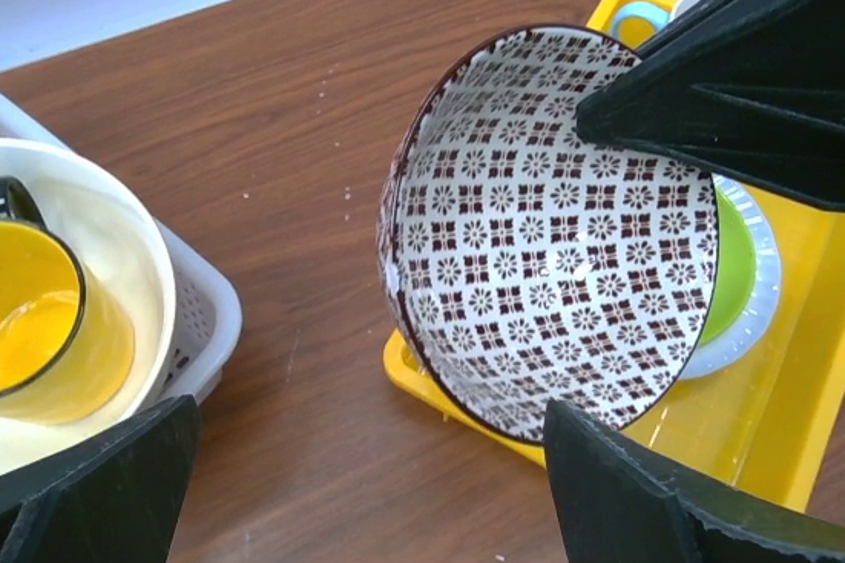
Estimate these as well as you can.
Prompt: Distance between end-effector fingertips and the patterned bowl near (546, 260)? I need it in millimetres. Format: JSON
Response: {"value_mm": 104}

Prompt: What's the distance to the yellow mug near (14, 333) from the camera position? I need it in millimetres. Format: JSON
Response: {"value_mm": 333}

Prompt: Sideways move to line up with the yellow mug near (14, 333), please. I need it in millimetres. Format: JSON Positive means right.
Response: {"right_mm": -208}

